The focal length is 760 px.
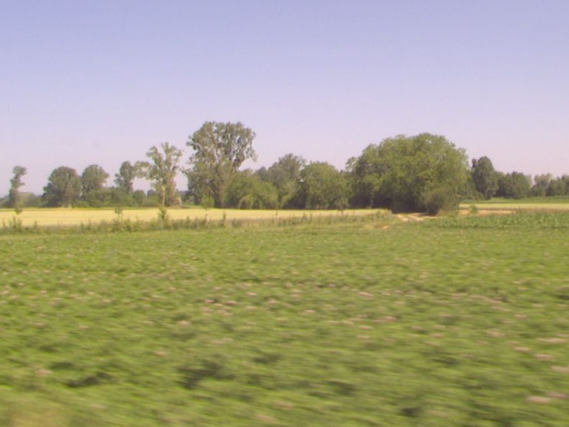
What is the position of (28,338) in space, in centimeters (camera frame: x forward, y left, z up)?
(977, 317, -149)

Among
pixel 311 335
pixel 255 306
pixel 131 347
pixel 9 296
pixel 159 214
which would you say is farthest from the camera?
pixel 159 214

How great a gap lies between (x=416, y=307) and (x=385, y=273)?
23.5ft

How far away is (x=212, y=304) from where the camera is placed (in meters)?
13.0

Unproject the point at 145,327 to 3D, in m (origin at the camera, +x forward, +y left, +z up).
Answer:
(10.40, 1.85, -1.46)

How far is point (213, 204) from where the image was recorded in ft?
260

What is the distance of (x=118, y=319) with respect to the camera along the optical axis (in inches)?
442

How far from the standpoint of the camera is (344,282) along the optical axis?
1836cm

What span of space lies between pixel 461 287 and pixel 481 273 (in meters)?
2.06

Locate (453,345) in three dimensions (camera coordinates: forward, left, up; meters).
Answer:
(8.67, -1.96, -1.46)

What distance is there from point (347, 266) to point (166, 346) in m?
13.8

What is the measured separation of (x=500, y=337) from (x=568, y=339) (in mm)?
1232

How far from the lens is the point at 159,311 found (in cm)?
1237

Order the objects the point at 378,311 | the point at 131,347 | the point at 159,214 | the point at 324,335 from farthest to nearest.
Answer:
1. the point at 159,214
2. the point at 378,311
3. the point at 324,335
4. the point at 131,347

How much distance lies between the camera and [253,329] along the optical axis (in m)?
9.59

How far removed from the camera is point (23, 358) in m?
8.43

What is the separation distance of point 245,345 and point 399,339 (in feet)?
6.32

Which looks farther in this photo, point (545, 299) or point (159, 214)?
point (159, 214)

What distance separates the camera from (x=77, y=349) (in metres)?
8.96

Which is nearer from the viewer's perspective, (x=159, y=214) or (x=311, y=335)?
(x=311, y=335)

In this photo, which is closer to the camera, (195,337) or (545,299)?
(195,337)

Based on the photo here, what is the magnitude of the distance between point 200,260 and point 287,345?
1566 centimetres

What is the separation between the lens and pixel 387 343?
863 cm
